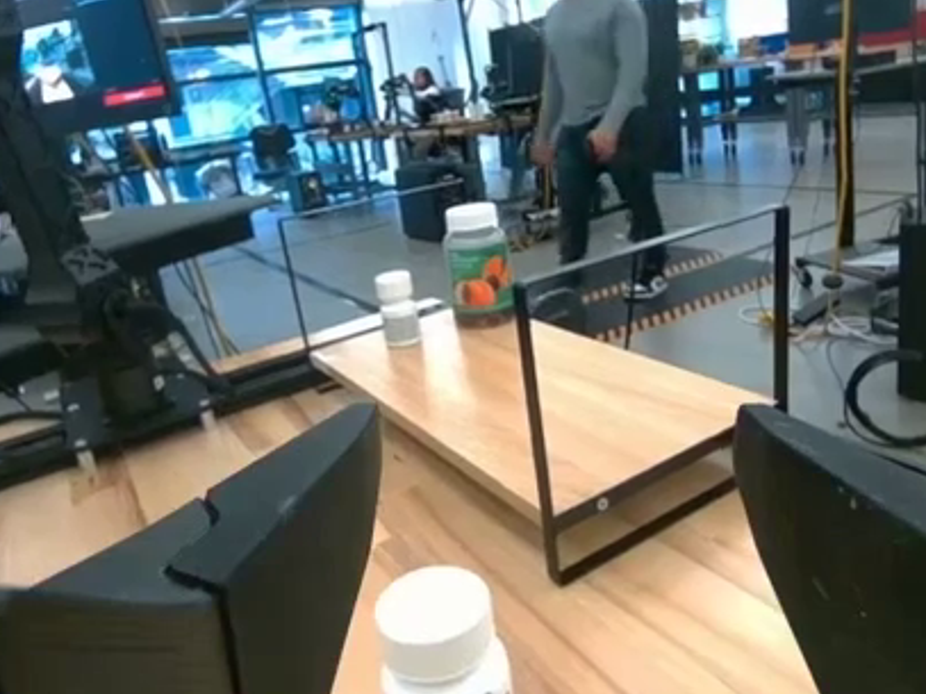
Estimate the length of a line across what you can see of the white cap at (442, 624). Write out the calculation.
Actual span ≈ 4.1 cm
Edge pixels: (378, 624), (492, 624)
Apparent span = 492 - 378 = 114 px
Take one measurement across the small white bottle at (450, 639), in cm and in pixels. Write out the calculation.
Actual span ≈ 4.0 cm
Edge pixels: (383, 645), (494, 636)
Apparent span = √((494 - 383)² + (645 - 636)²) = 111 px
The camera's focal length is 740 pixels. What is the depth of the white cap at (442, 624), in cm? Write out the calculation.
Distance from the camera = focal length × actual span / apparent span = 740 × 4.1 / 114 = 26.6 cm
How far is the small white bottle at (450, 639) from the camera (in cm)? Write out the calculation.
Distance from the camera = focal length × actual span / apparent span = 740 × 4.0 / 111 = 26.7 cm
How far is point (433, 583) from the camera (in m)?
0.283
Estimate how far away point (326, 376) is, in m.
0.770
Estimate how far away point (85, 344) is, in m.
0.665
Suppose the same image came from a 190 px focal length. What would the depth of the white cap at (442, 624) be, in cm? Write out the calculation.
Distance from the camera = focal length × actual span / apparent span = 190 × 4.1 / 114 = 6.8 cm
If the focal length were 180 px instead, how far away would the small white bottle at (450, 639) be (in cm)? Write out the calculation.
Distance from the camera = focal length × actual span / apparent span = 180 × 4.0 / 111 = 6.5 cm
